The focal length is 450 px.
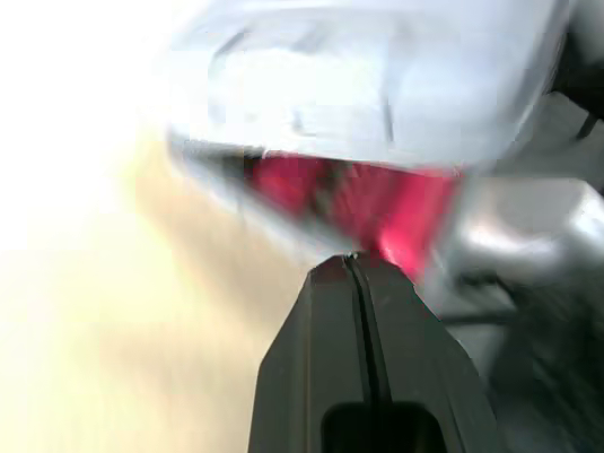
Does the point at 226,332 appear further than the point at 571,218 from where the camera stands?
No

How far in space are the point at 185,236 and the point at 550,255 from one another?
0.926ft

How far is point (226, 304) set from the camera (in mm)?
158

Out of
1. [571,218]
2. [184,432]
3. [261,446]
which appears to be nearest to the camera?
[261,446]

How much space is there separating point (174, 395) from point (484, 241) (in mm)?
290

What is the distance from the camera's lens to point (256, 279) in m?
0.161

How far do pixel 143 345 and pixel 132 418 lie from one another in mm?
22

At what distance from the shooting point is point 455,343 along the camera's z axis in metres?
0.065

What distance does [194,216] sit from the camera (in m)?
0.165

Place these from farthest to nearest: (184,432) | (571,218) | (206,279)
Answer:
(571,218) → (206,279) → (184,432)

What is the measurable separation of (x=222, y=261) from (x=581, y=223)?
28.4 cm

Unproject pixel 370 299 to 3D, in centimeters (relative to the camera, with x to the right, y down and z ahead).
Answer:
(1.1, 1.2, 7.1)

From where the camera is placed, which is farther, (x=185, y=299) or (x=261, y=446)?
(x=185, y=299)

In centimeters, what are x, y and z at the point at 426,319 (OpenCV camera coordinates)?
(1.9, 1.4, 6.9)

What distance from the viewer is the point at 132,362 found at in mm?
144

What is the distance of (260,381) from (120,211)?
11.8cm

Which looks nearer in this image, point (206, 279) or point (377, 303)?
point (377, 303)

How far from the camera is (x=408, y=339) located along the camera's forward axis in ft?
0.211

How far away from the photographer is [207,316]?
6.12 inches

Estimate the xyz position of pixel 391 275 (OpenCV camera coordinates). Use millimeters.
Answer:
(16, 9, 78)

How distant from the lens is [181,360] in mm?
147

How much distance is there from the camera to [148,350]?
14.6 cm
